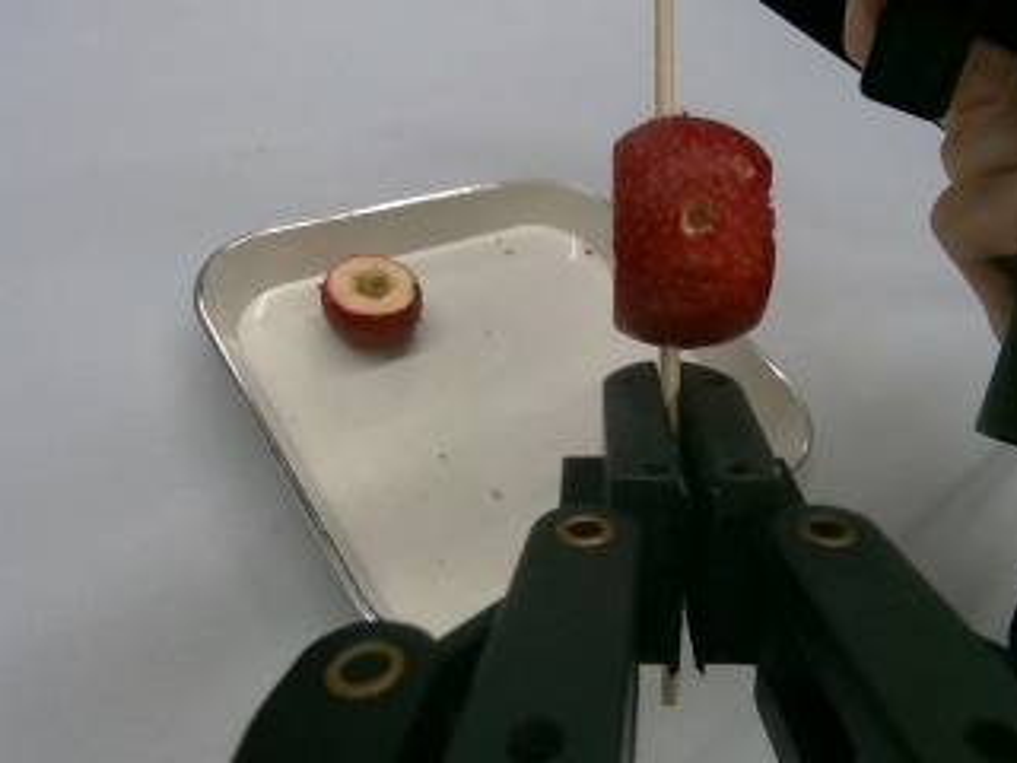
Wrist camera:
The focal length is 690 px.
Which object, the red fruit @ column 694, row 249 or the metal tray, has more distance to the camera?
(1) the metal tray (2) the red fruit
(1)
Along its longest axis, how long is the red fruit @ column 694, row 249?
(1) 1.1 in (2) 1.7 in
(1)
Let's figure out how wide the red fruit @ column 694, row 249 is.
(1) 1.3 in (2) 0.8 in
(2)
